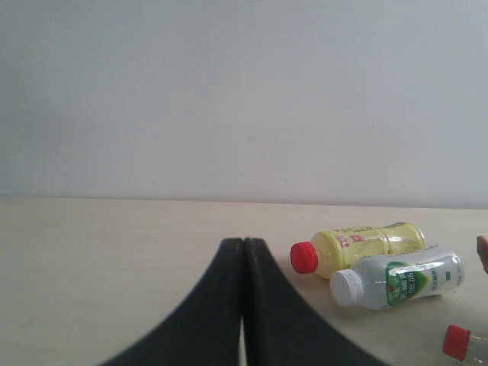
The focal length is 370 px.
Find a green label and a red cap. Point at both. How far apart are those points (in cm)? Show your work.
Green label: at (400, 277), depth ≈ 44.4 cm
Red cap: at (305, 258), depth ≈ 48.9 cm
Difference across the image ≈ 10.4 cm
Depth difference = 48.9 − 44.4 = 4.5 cm
Distance = √(difference across the image² + depth difference²) = √(10.4² + 4.5²) = 11.3 cm
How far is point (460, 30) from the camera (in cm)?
68.1
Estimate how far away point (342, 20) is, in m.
0.643
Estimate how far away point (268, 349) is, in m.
0.062
